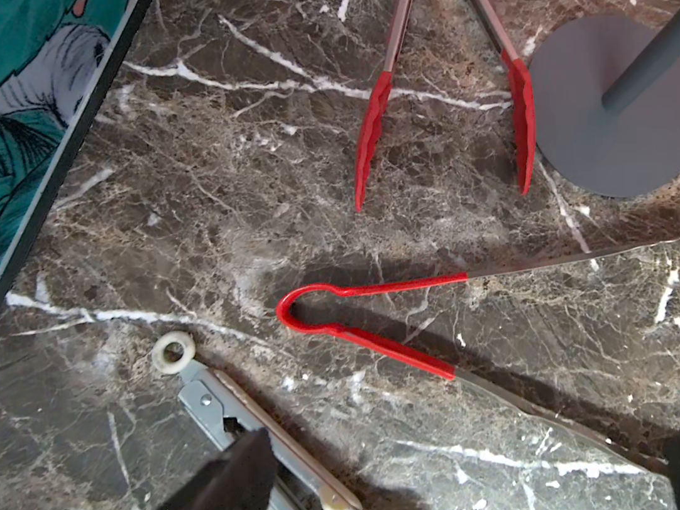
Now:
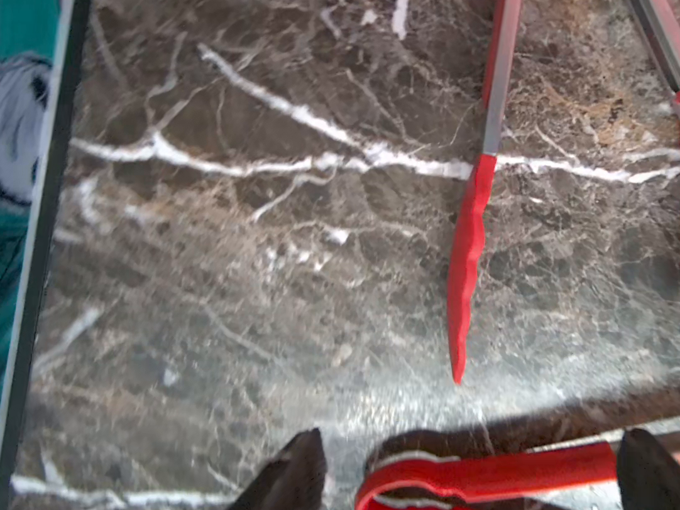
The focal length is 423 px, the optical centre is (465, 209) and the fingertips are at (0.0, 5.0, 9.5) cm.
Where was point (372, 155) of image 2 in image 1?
[317, 83]
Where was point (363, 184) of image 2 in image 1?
[310, 99]
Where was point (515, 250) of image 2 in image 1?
[406, 146]
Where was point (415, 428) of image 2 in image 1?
[329, 266]
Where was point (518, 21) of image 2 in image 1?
[408, 10]
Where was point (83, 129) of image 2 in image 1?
[133, 56]
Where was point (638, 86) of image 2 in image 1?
[483, 56]
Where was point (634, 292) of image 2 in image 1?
[484, 177]
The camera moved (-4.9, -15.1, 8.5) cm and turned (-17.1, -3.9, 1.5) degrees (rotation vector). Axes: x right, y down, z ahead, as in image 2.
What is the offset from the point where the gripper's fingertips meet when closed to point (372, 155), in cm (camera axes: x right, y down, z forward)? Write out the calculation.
Match in image 1: (317, 83)
Lens distortion: small
Without the rotation = (317, 83) rotated by (17.1, 3.9, -1.5) degrees = (324, -63)
Parallax in y = -63 - 155 = -218 px
Pixels from centre = -63 - 209 = -272 px
Depth = (focal length * move down - pixels from centre * move ahead) / parallax = (423 * (-15.1) - (-272) * 8.5) / (-218) = (-6387.3 - (-2312)) / (-218) = -4075.3 / (-218) = 18.7 cm
Right of the camera ~ -4.1 cm
Down from the camera ~ -2.2 cm
Offset = (right, down, depth) - fingertips = (-4.1, -2.2, 18.7) - (0.0, 5.0, 9.5) = (-4.1, -7.2, 9.2) cm
Would closing now pinch that exact spot? no
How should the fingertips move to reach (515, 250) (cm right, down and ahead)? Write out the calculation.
Match in image 1: (406, 146)
Lens distortion: small
Without the rotation = (406, 146) rotated by (17.1, 3.9, -1.5) degrees = (428, 9)
Parallax in y = 9 - 250 = -241 px
Pixels from centre = 9 - 209 = -200 px
Depth = (focal length * move down - pixels from centre * move ahead) / parallax = (423 * (-15.1) - (-200) * 8.5) / (-241) = (-6387.3 - (-1700)) / (-241) = -4687.3 / (-241) = 19.4 cm
Right of the camera = (x - centre x) * depth / focal length = (515 - 465) * 19.4 / 423 = 2.3 cm
Down from the camera = (y - centre y) * depth / focal length = (250 - 209) * 19.4 / 423 = 1.9 cm
Offset = (right, down, depth) - fingertips = (2.3, 1.9, 19.4) - (0.0, 5.0, 9.5) = (2.3, -3.1, 9.9) cm
Would closing now pinch that exact spot? no
